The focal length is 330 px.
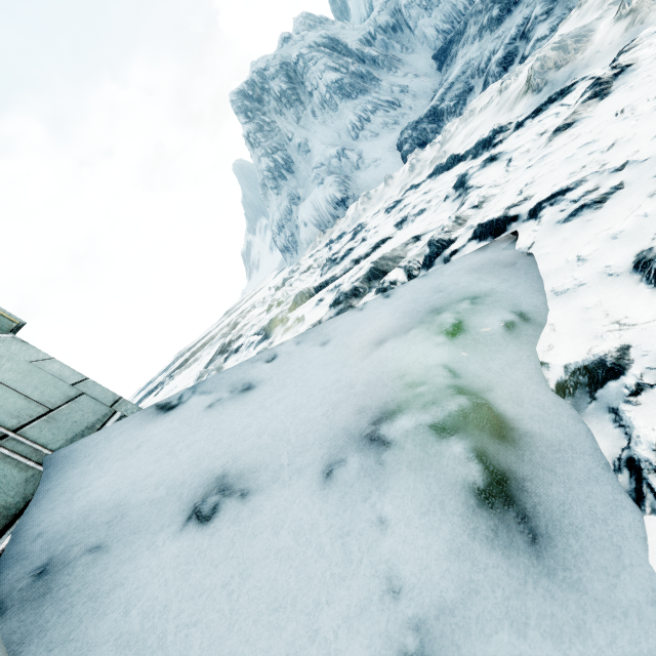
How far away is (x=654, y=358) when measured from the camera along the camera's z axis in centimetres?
108

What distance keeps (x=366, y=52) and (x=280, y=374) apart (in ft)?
83.3

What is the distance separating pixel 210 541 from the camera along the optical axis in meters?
1.06

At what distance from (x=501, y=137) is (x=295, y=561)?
7573mm

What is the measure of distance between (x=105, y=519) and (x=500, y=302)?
6.68 feet

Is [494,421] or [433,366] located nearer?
[494,421]

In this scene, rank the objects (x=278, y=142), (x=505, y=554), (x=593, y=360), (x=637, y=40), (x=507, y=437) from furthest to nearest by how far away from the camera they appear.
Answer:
1. (x=278, y=142)
2. (x=637, y=40)
3. (x=593, y=360)
4. (x=507, y=437)
5. (x=505, y=554)

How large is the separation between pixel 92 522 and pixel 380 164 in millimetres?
18666

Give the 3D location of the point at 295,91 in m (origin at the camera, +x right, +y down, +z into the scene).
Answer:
(-2.07, -15.16, 21.05)

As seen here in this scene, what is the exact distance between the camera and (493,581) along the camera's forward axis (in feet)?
2.58

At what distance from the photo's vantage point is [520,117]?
6.24m

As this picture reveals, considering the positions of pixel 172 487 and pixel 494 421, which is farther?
pixel 172 487

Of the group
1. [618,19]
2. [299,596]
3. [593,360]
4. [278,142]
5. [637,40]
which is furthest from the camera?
[278,142]

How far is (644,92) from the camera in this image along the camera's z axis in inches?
128

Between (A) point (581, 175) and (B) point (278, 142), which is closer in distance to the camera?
(A) point (581, 175)

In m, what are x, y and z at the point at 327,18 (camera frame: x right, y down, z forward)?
(-0.04, -23.55, 25.00)

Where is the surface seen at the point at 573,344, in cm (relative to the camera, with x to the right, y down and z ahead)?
(98, 7, 131)

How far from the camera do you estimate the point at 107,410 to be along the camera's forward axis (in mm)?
3412

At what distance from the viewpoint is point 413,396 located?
1.24 m

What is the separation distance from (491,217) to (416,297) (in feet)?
3.82

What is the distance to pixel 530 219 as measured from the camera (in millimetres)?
2367

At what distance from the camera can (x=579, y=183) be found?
7.16 feet

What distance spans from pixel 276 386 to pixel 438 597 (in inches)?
45.3
